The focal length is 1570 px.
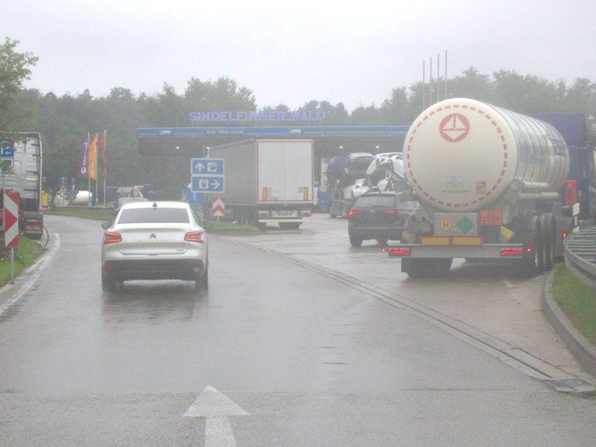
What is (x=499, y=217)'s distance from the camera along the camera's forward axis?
27.8 m

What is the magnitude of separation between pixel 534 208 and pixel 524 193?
127 inches

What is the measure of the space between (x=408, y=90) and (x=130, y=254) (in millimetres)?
6347

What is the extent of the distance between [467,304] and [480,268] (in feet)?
17.9

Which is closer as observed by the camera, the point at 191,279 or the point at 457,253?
the point at 191,279

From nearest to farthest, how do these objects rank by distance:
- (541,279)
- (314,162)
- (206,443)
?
(206,443)
(541,279)
(314,162)

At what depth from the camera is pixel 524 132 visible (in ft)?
91.9

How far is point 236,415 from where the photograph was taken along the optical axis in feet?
37.2

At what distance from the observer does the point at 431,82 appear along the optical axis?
28350mm

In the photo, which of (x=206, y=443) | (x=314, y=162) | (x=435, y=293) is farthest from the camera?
(x=314, y=162)

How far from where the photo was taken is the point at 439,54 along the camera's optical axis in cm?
2818

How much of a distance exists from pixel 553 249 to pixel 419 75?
418cm

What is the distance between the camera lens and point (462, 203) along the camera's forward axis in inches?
1115

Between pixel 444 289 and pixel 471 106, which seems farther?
pixel 471 106

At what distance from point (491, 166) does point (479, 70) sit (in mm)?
1743

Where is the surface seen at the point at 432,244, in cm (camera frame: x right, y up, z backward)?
(238, -36, -2790)

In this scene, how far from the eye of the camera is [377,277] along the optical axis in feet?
93.1

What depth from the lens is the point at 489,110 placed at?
27955mm

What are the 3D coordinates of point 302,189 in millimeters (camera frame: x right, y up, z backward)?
(171, 1453, -68424)

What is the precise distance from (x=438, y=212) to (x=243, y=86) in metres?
43.0

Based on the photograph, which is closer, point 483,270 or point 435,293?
point 435,293

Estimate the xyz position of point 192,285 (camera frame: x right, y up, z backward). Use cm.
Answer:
(-168, -98, -2505)

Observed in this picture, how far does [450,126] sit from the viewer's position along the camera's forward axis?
2818 centimetres
